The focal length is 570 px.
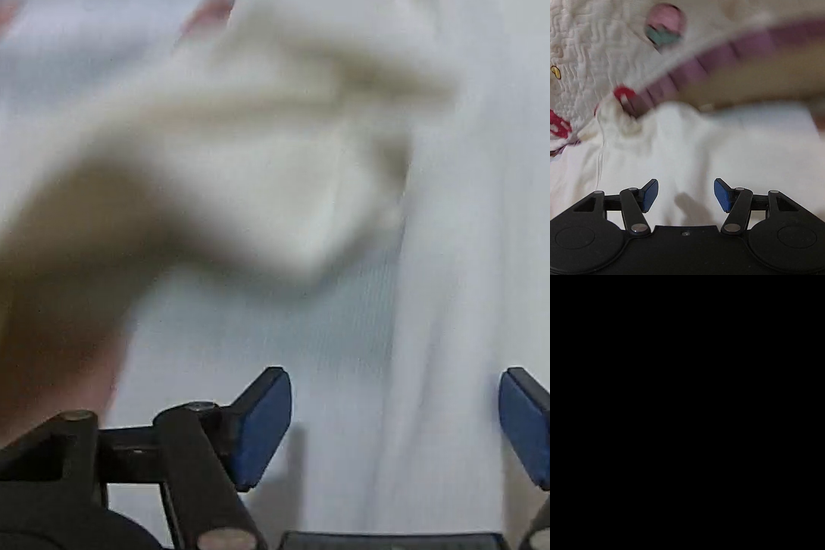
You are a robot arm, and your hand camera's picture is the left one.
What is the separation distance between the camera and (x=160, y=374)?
219mm

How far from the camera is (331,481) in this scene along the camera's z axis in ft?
0.617

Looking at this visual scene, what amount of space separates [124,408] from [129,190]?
8.3cm

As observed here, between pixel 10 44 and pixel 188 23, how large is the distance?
15.1 cm

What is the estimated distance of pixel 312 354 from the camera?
216mm

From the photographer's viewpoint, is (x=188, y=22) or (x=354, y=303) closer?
(x=354, y=303)

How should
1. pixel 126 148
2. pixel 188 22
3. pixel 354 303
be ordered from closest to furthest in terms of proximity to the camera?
pixel 126 148 → pixel 354 303 → pixel 188 22

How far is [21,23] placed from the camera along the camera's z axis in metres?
0.398

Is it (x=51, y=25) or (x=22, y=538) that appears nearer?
(x=22, y=538)

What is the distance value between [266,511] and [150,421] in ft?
0.183

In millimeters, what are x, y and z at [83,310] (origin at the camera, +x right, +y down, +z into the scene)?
(-85, 16, 239)

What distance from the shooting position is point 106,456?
0.094m

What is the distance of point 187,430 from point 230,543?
0.033 metres

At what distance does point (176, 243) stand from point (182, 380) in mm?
63

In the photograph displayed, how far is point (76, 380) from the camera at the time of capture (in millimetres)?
222

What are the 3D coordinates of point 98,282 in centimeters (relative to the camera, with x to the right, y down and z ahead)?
(-7.9, 0.4, 24.5)

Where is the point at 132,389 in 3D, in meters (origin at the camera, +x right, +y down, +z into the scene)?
(-0.057, 0.045, 0.217)

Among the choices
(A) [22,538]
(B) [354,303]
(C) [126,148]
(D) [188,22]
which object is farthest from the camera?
(D) [188,22]

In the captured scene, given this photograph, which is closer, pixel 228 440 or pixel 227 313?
pixel 228 440

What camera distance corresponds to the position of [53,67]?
0.352 metres

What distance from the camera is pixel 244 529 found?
0.221 ft

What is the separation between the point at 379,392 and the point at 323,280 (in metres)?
0.053

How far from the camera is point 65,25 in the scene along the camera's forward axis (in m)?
0.382
